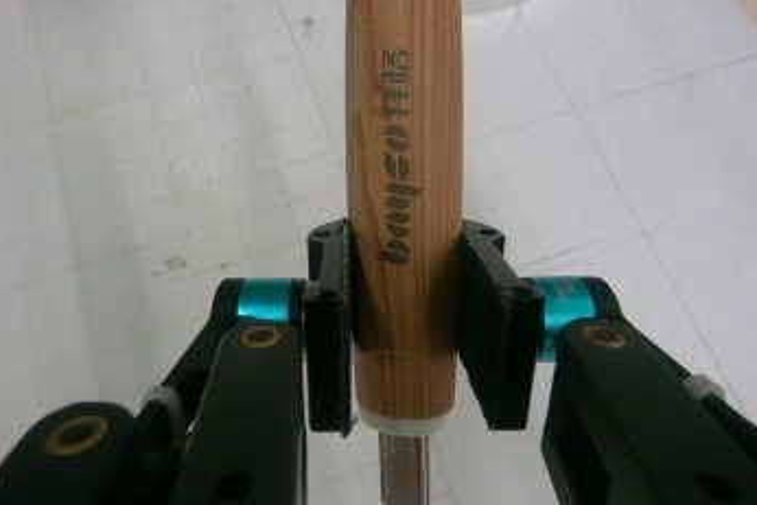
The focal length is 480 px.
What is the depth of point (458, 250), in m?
0.095
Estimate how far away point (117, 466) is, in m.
0.048
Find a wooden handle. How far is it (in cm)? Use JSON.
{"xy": [405, 12], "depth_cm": 8.5}
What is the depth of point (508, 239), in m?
0.221
